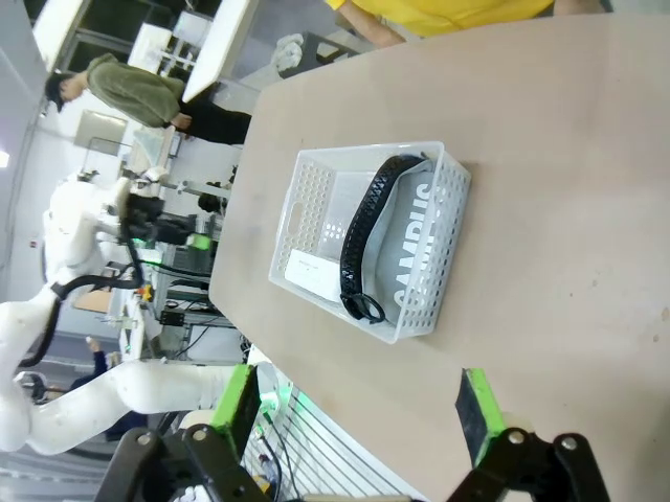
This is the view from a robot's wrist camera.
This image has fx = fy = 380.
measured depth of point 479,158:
0.405 m
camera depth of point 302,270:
0.523 m
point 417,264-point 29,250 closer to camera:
point 417,264
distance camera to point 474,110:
0.417 m
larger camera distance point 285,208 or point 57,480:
point 57,480
